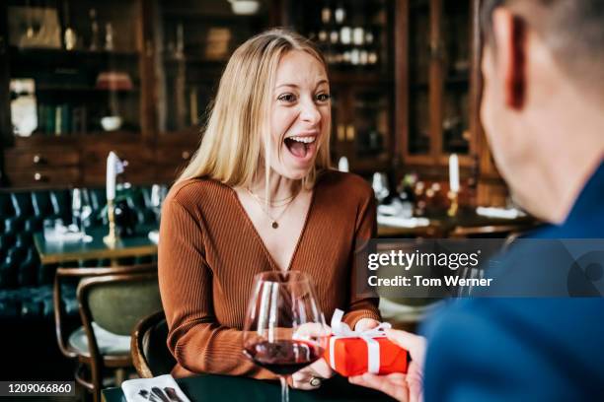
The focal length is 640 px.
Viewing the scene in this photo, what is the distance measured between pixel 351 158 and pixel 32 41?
2481mm

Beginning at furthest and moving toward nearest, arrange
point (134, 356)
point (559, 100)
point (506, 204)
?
point (506, 204) → point (134, 356) → point (559, 100)

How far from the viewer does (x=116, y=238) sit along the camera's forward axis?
112 inches

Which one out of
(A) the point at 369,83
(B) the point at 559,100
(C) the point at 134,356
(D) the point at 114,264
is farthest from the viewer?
(A) the point at 369,83

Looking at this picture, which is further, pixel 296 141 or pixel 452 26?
pixel 452 26

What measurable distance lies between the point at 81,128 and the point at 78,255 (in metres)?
2.05

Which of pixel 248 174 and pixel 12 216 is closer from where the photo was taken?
pixel 248 174

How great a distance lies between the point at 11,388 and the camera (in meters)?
2.22

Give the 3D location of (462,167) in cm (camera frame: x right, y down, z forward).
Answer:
(112, -23, 442)

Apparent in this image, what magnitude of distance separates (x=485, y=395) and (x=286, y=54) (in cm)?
116

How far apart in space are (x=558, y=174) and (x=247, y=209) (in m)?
1.11

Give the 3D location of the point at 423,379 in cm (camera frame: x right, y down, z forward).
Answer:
(7, 11, 37)

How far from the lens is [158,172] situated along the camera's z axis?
4480 mm

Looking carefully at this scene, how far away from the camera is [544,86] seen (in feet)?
1.28

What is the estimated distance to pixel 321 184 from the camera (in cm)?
156

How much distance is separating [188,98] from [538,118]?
4.50m

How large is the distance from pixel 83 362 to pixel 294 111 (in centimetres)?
144

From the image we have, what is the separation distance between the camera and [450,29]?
15.0ft

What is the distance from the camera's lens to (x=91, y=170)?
4.29m

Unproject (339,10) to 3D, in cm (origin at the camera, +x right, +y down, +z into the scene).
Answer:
(31, -155, 517)

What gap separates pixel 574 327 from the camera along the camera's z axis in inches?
13.1

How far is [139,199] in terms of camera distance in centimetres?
373

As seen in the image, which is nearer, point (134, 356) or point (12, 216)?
point (134, 356)
